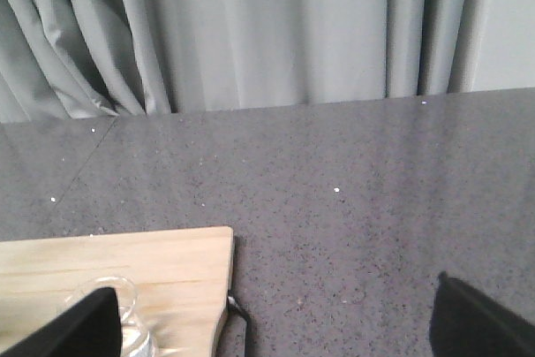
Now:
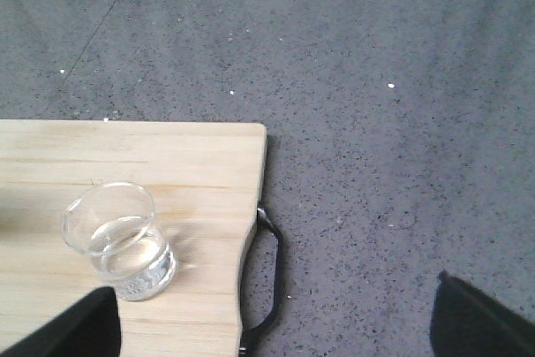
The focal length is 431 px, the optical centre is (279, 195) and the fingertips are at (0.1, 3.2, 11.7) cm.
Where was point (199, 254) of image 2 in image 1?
[175, 339]
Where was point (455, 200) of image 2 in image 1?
[396, 276]
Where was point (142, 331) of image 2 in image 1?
out of view
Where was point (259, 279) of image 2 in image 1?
out of view
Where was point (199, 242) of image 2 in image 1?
[176, 329]
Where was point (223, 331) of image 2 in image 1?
out of view
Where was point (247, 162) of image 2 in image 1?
[217, 258]
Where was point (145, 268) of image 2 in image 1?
[128, 353]
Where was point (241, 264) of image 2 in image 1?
[214, 345]
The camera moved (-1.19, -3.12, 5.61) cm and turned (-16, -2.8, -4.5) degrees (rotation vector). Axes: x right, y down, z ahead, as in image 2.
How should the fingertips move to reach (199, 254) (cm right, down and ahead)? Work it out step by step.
Same point in image 1: (175, 339)
Lens distortion: small
Corrected for the turn = (175, 339) rotated by (16, 2.8, 4.5) degrees = (196, 206)
Disparity in y = 206 − 254 = -48 px
Pixels from centre = 206 − 195 = 11 px
Depth = (focal length × move down − pixels from centre × move ahead) / disparity = (431 × (-3.12) − 11 × 5.61) / (-48) = (-1344.72 − 61.71) / (-48) = -1406.43 / (-48) = 29.3 cm
Right of the camera = (x − centre x) × depth / focal length = (199 − 279) × 29.3 / 431 = -5.4 cm
Down from the camera = (y − centre y) × depth / focal length = (254 − 195) × 29.3 / 431 = 4.0 cm
Offset = (right, down, depth) − fingertips = (-5.4, 4.0, 29.3) − (0.1, 3.2, 11.7) = (-5.5, 0.8, 17.6) cm
Between the fingers? no
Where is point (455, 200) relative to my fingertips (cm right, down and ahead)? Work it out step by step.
Same point in image 1: (396, 276)
Lens distortion: small
Corrected for the turn = (396, 276) rotated by (16, 2.8, 4.5) degrees = (415, 165)
Disparity in x = 415 − 455 = -40 px
Pixels from centre = 415 − 279 = 136 px
Depth = (focal length × move right − pixels from centre × move ahead) / disparity = (431 × (-1.19) − 136 × 5.61) / (-40) = (-512.89 − 762.96) / (-40) = -1275.85 / (-40) = 31.9 cm
Right of the camera ≈ 12.9 cm
Down from the camera ≈ 0.3 cm
Offset = (right, down, depth) − fingertips = (12.9, 0.3, 31.9) − (0.1, 3.2, 11.7) = (12.8, -2.9, 20.2) cm
Between the fingers? no
